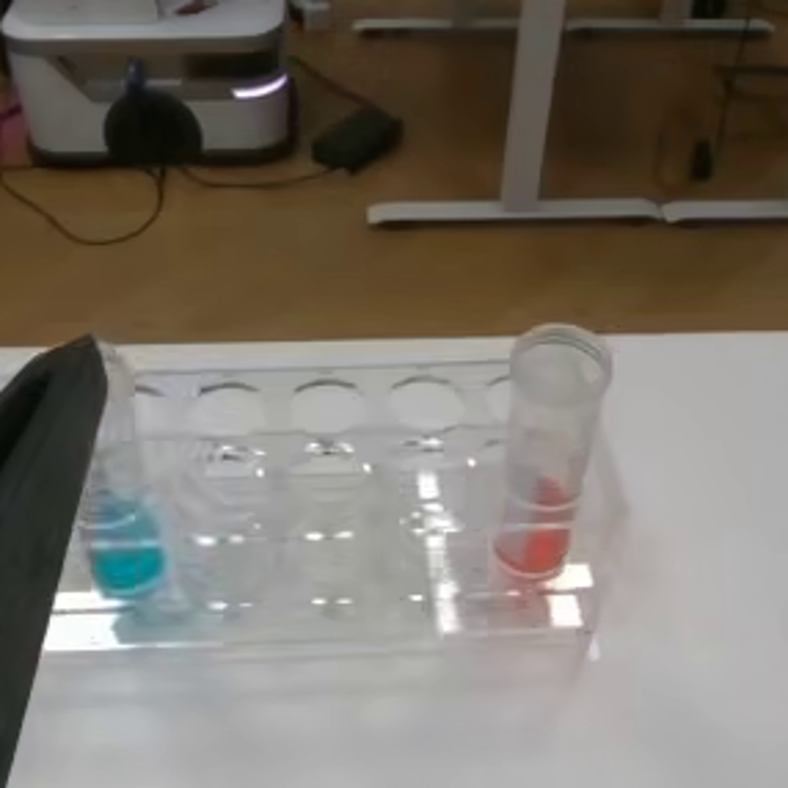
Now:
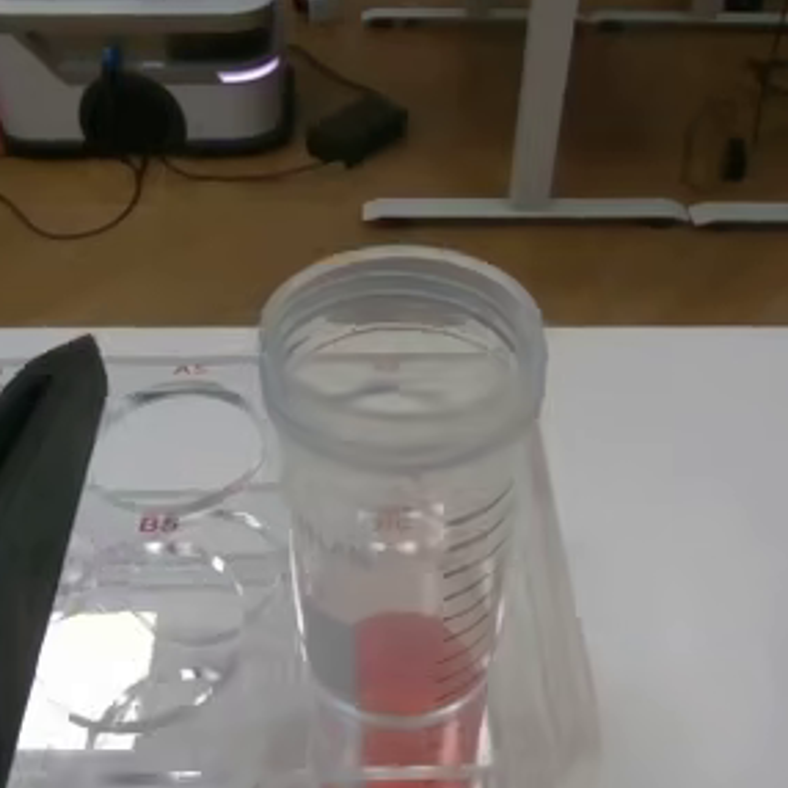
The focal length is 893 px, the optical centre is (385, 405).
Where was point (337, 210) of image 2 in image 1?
[342, 214]
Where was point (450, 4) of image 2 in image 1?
[435, 13]
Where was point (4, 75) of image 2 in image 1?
[33, 94]
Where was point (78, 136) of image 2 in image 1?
[102, 149]
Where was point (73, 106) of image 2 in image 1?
[98, 121]
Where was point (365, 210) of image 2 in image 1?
[369, 214]
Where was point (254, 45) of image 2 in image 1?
[265, 63]
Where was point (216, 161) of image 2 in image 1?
[230, 169]
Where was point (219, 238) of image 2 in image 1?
[239, 242]
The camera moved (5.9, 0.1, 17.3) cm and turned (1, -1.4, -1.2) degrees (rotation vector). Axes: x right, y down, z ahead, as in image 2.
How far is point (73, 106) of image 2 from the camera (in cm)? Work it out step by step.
Match in image 1: (98, 121)
Lens distortion: small
With the camera's turn undone = (98, 121) rotated by (-1, 1.4, 1.2) degrees = (129, 134)
Disparity in x = 129 − 73 = 56 px
Pixels from centre = 129 − 385 = -256 px
Depth = (focal length × move right − pixels from centre × move ahead) / disparity = (893 × 5.9 − (-256) × 17.3) / 56 = (5268.7 − (-4428.8)) / 56 = 9697.5 / 56 = 173.2 cm
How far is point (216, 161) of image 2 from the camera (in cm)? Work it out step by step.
Match in image 1: (230, 169)
Lens distortion: small
With the camera's turn undone = (230, 169) rotated by (-1, 1.4, 1.2) degrees = (258, 184)
Disparity in x = 258 − 216 = 42 px
Pixels from centre = 258 − 385 = -127 px
Depth = (focal length × move right − pixels from centre × move ahead) / disparity = (893 × 5.9 − (-127) × 17.3) / 42 = (5268.7 − (-2197.1)) / 42 = 7465.8 / 42 = 177.8 cm
